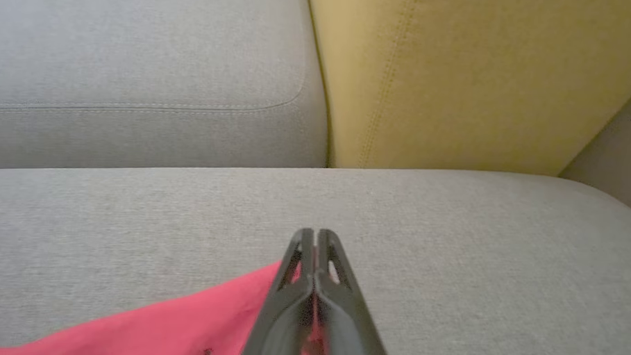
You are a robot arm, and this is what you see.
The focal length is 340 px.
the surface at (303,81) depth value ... 0.447 metres
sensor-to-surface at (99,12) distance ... 0.453 metres
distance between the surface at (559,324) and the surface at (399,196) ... 0.145 metres
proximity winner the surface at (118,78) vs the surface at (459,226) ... The surface at (459,226)
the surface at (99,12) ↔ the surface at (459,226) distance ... 0.502 metres
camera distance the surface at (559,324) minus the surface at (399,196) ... -0.073 metres
